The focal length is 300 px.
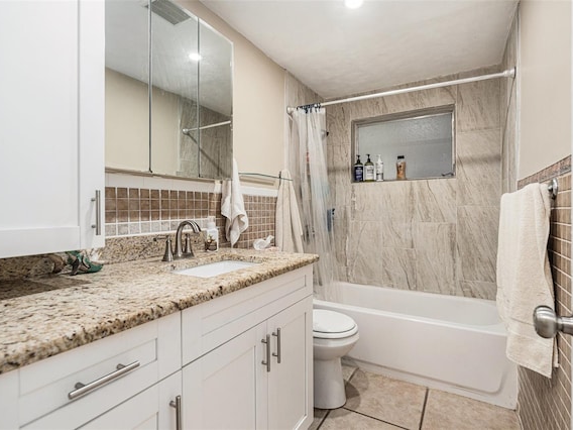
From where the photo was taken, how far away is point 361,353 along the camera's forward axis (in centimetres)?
217

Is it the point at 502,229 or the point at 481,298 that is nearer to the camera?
the point at 502,229

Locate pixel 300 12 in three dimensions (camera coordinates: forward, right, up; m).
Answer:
(1.86, 0.09, 1.25)

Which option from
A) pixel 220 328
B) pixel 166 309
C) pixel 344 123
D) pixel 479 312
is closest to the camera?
pixel 166 309

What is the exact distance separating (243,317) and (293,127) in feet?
6.21

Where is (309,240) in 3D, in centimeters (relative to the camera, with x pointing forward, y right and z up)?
(252, 19, -22)

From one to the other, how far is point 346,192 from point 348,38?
144 cm

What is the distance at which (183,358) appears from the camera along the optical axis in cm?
86

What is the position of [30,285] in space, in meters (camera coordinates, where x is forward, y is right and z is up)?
(0.99, -0.82, -0.22)

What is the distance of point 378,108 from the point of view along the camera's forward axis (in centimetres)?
295

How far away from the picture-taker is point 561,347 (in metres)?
0.97

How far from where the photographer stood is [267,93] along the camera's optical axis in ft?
7.86

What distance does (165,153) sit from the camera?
1.52m

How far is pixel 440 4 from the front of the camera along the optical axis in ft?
5.76

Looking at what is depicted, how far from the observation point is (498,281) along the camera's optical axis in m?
1.49

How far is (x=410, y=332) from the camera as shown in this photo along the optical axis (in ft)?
6.58

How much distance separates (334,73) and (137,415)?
2702 millimetres

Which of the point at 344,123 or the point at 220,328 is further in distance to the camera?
the point at 344,123

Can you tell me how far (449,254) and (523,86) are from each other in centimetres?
149

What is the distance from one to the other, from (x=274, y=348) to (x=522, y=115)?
177 cm

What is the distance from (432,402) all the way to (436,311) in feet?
3.07

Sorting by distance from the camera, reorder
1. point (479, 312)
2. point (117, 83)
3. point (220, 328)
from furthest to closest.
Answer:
point (479, 312), point (117, 83), point (220, 328)

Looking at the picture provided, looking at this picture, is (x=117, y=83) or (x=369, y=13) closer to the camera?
(x=117, y=83)
